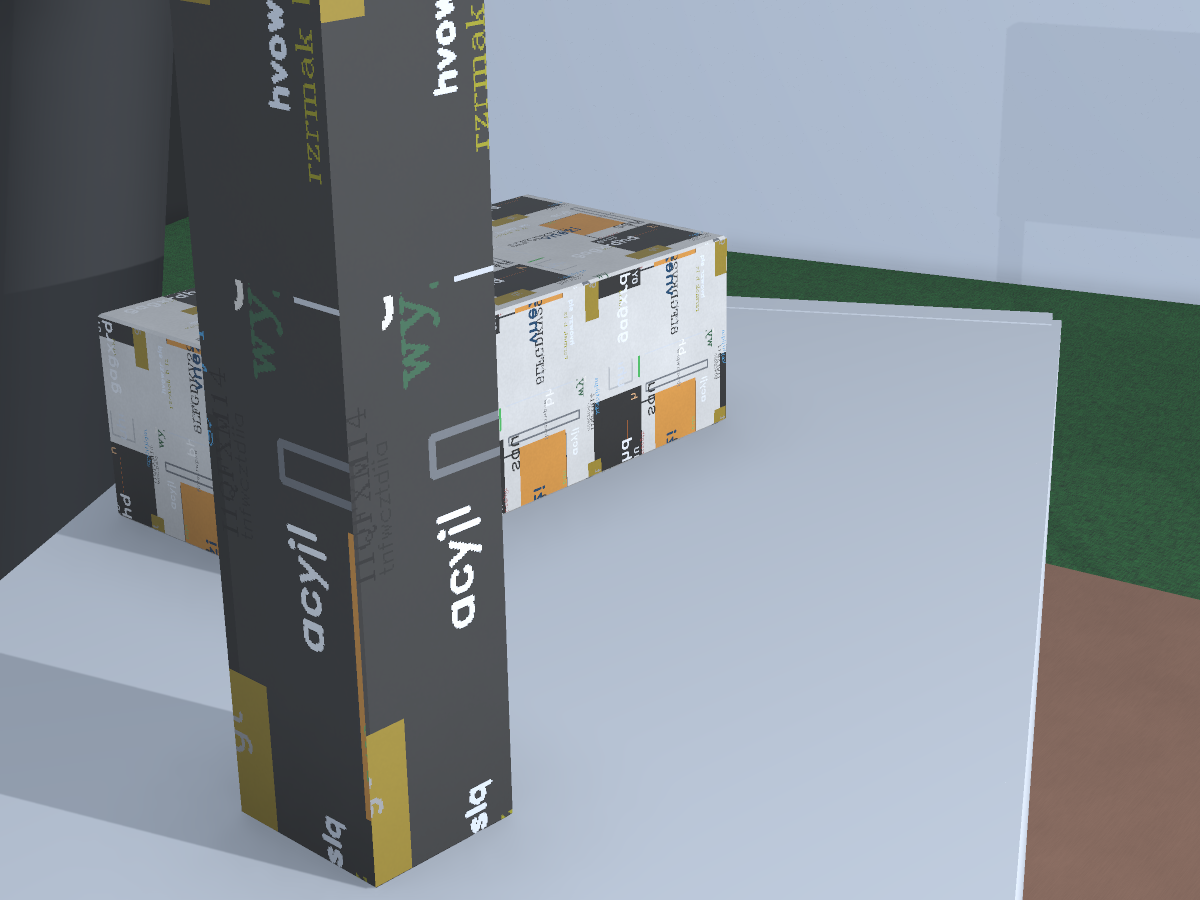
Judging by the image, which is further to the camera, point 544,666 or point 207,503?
point 207,503

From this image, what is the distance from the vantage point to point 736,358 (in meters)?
0.732

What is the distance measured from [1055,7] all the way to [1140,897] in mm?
3217

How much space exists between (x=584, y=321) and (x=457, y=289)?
0.698 ft

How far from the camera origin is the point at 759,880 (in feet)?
1.386

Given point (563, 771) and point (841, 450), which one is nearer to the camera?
point (563, 771)

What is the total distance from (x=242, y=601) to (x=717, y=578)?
17.0cm

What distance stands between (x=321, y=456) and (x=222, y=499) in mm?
38

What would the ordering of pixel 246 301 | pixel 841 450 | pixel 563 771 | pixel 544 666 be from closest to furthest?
1. pixel 246 301
2. pixel 563 771
3. pixel 544 666
4. pixel 841 450

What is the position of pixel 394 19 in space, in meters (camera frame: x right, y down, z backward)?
(-0.037, -0.077, -0.370)

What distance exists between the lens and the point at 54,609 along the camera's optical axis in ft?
1.797

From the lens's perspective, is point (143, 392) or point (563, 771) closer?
point (563, 771)

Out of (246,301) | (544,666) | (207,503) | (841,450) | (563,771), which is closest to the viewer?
(246,301)

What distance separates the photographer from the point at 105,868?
431 millimetres

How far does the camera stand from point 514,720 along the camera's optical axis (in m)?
0.487

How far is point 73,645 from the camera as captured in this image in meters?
0.528

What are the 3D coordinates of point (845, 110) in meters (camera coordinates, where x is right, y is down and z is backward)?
(0.504, -0.696, -4.266)

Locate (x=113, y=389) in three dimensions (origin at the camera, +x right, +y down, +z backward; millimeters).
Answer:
(-138, -17, -589)

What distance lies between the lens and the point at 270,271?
38.8cm

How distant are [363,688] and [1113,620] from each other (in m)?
1.001

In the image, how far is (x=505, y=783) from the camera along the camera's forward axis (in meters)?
0.443

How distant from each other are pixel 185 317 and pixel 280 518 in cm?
18.6

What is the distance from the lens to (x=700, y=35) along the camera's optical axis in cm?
435.2
